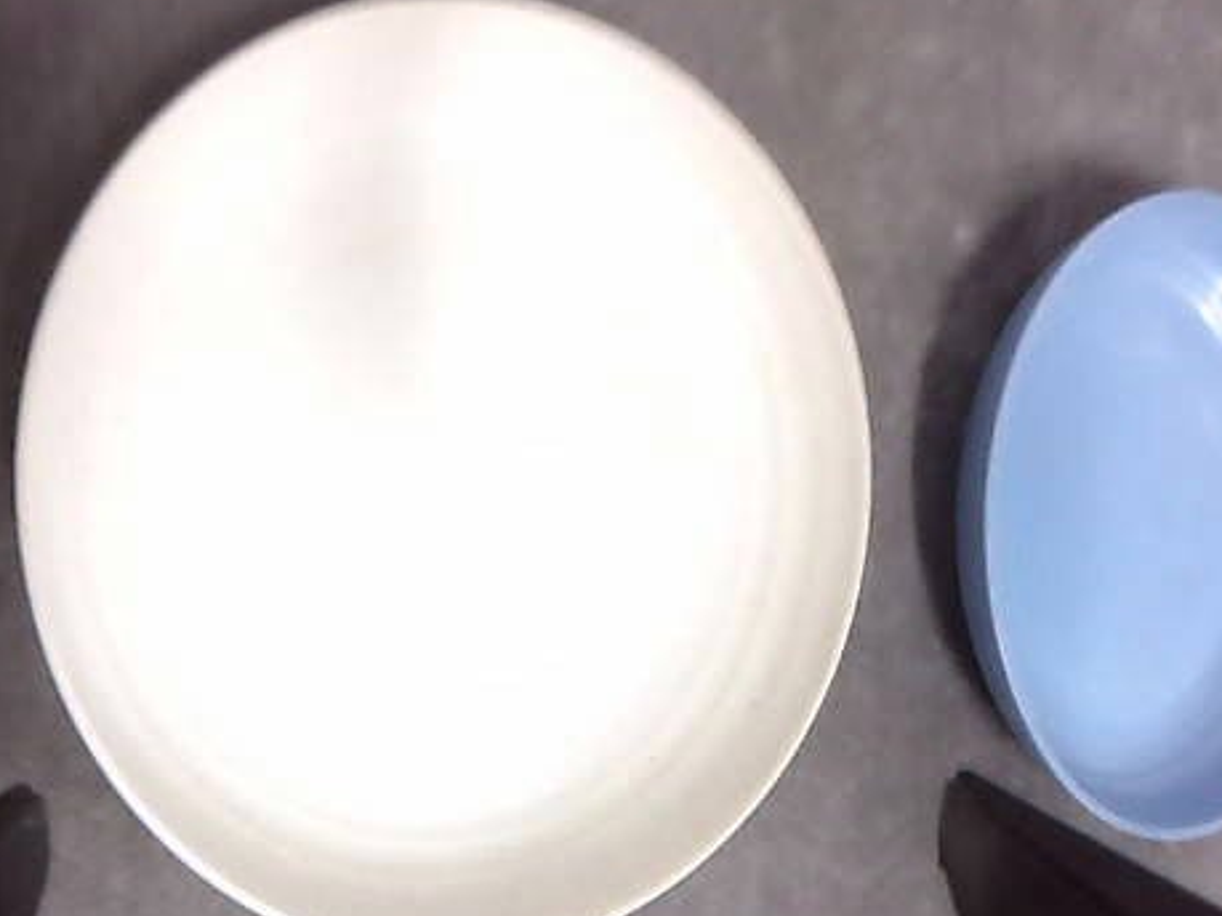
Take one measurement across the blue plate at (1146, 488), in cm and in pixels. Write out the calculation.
True size ≈ 19.1 cm
Edges: (1144, 198), (1144, 834)
Apparent size = 834 - 198 = 636 px
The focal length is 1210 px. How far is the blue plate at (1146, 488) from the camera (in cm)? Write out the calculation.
Depth = focal length * true size / apparent size = 1210 * 19.1 / 636 = 36.3 cm
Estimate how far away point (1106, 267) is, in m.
0.368
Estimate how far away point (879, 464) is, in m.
0.347
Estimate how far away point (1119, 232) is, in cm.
35.8
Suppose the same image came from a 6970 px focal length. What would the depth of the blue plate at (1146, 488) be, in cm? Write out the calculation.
Depth = focal length * true size / apparent size = 6970 * 19.1 / 636 = 209.3 cm
